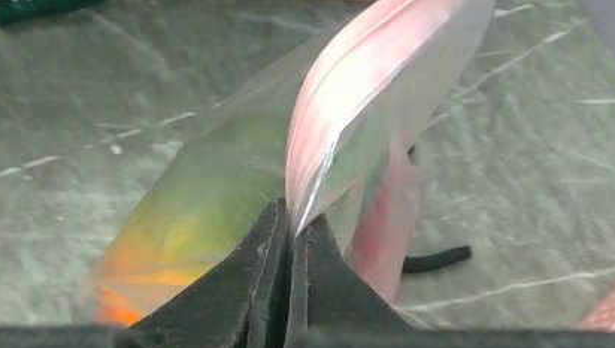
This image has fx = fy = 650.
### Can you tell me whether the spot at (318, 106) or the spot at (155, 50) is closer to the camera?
The spot at (318, 106)

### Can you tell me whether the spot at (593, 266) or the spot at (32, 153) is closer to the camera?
The spot at (32, 153)

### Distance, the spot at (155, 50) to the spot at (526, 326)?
0.351 meters

